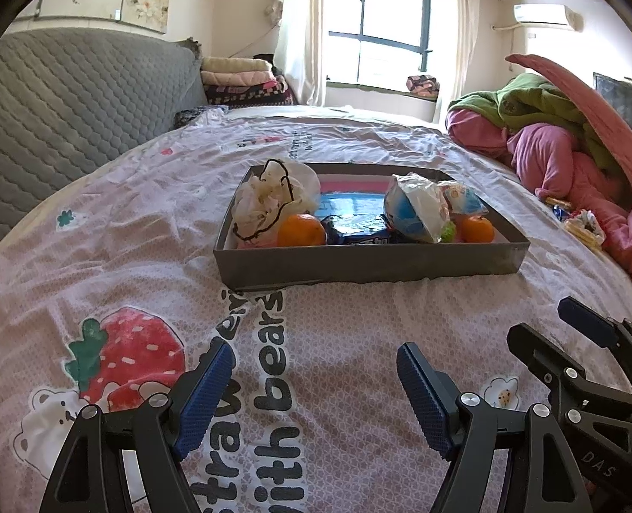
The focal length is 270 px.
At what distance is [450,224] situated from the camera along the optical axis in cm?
24.4

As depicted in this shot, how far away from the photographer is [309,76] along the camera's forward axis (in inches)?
84.69

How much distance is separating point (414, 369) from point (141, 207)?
0.36 meters

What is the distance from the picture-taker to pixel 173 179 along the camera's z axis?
0.38 meters

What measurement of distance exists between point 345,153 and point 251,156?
0.629 ft

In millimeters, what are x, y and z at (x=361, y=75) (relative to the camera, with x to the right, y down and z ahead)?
(579, -2361, 2828)

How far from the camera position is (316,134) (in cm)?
66.5

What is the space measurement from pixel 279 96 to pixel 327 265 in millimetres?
1895

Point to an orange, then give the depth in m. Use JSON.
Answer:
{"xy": [300, 230], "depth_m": 0.205}

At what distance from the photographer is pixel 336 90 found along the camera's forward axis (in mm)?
2442

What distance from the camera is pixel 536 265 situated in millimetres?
245

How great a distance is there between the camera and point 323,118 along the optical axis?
838mm

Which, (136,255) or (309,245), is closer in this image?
(309,245)

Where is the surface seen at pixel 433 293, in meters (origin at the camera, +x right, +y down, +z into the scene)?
(0.093, 0.028, 0.194)

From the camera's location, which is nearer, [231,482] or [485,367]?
[231,482]

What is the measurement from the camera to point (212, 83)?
1469 mm

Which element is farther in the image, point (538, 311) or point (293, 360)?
point (538, 311)

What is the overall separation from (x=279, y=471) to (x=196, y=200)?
31.3 cm

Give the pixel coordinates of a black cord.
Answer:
(291, 189)
